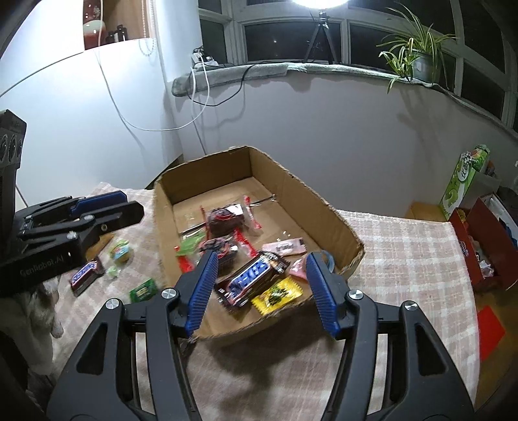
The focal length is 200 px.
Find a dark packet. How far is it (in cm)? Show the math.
Location: (256, 277)
Edges: (242, 266), (262, 292)
Span in pixels = √((262 - 242)² + (292 - 266)²) = 33 px
Real span ≈ 3.3 cm
Distance from the camera = focal length · real span / span in pixels = 200 · 3.3 / 33 = 20.0 cm
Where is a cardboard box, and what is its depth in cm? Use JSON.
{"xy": [211, 181], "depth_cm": 33.1}
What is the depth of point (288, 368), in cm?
13.3
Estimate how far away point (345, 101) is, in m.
0.486
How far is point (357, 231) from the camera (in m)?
0.246
